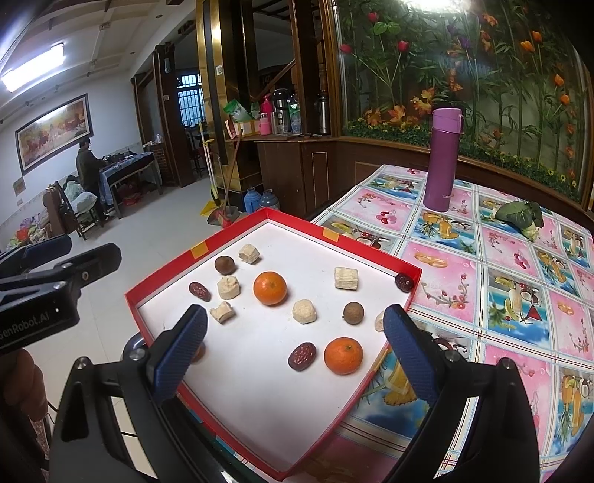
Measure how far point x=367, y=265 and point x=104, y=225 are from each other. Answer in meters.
3.67 m

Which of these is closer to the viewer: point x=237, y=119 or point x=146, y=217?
point x=237, y=119

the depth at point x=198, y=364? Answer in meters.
0.19 m

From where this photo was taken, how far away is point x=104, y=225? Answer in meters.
2.52 m

